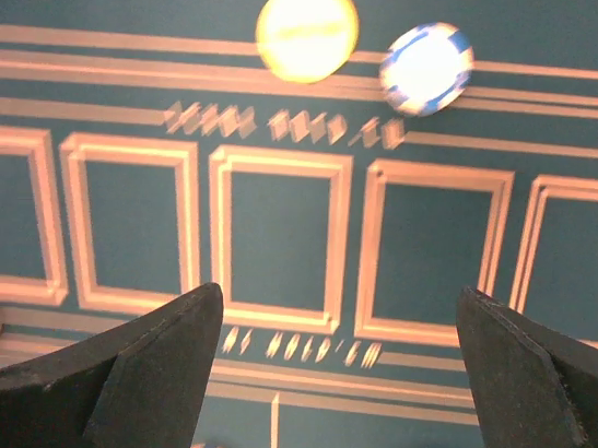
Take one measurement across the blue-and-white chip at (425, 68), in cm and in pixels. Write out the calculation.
Actual span ≈ 4.1 cm
Edge pixels: (405, 32), (447, 105)
Apparent span = √((447 − 405)² + (105 − 32)²) = 84 px
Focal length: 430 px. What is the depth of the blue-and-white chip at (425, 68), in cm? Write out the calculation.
Distance = focal length × actual span ÷ apparent span = 430 × 4.1 ÷ 84 = 21.0 cm
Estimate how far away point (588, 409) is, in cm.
7.0
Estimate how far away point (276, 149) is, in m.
0.246
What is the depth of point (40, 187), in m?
0.265
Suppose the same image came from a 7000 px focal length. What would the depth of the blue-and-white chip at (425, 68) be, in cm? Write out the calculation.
Distance = focal length × actual span ÷ apparent span = 7000 × 4.1 ÷ 84 = 341.7 cm
